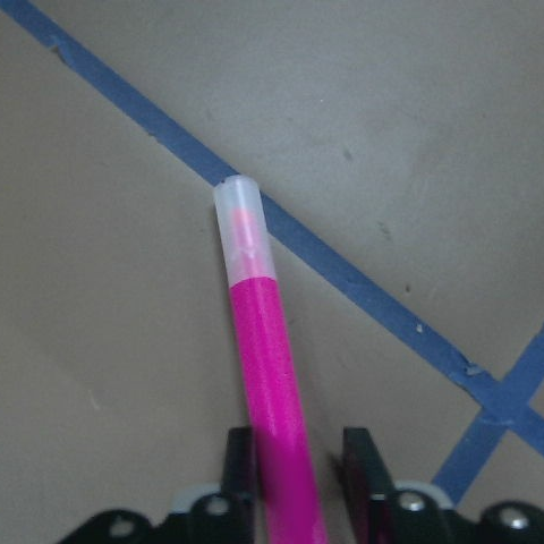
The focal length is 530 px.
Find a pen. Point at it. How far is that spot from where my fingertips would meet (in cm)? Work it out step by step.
Where the fingertips would meet: at (298, 461), depth ≈ 16.0 cm
Pen: at (269, 373), depth ≈ 15.5 cm
Forward = object depth - fingertip depth = 15.5 - 16.0 = -0.5 cm
Right of the fingertips ≈ -0.9 cm
Down from the fingertips ≈ -2.8 cm
Straight-line distance = sqrt(forward^2 + right^2 + down^2) = sqrt((-0.5)^2 + (-0.9)^2 + (-2.8)^2) = 3.0 cm
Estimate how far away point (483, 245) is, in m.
0.183
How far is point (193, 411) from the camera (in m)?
0.162
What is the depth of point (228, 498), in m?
0.117
